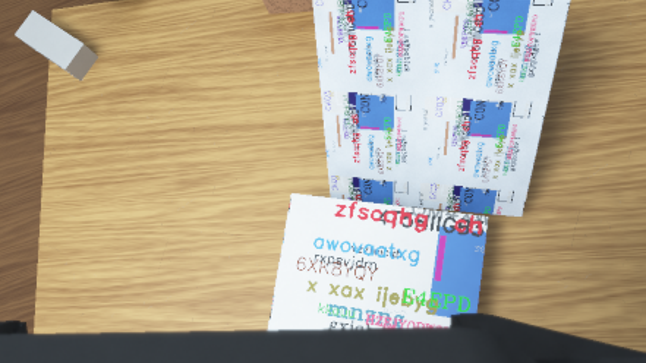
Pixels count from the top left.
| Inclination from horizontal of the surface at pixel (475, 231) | 0° |
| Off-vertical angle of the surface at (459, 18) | 33° |
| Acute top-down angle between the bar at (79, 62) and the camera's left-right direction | 35° |
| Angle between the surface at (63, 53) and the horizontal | 0° |
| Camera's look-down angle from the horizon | 71° |
